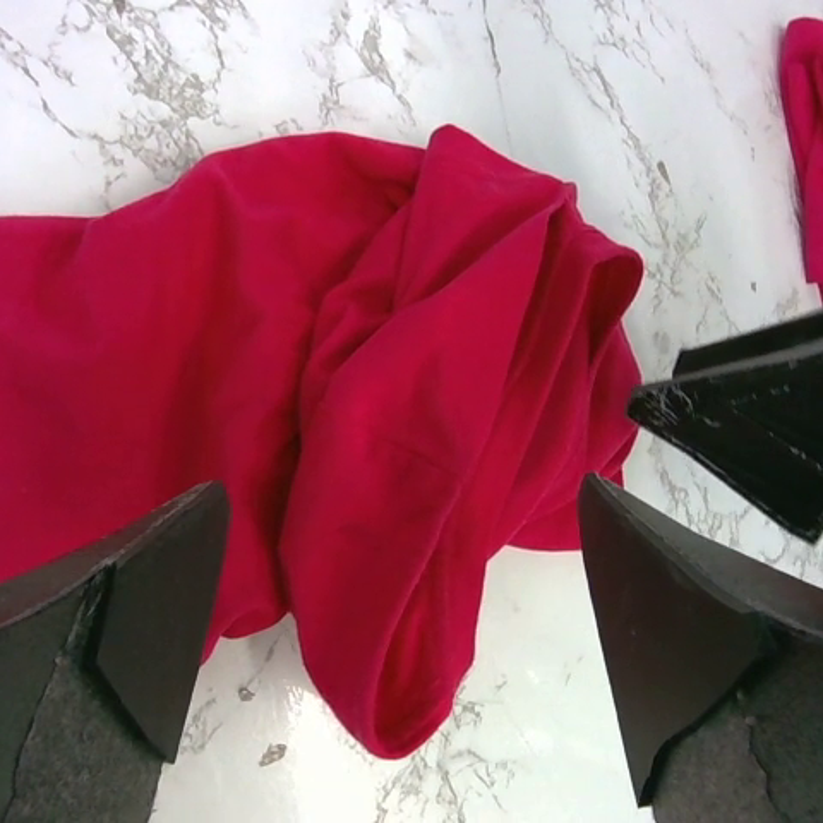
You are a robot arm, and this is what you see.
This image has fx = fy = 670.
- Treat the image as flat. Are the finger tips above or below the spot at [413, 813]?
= above
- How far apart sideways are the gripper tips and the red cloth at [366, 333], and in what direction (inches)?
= 0.5 to the left
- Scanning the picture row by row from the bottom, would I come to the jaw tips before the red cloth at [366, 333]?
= yes
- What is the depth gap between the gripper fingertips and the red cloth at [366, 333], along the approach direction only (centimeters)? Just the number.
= 10.3
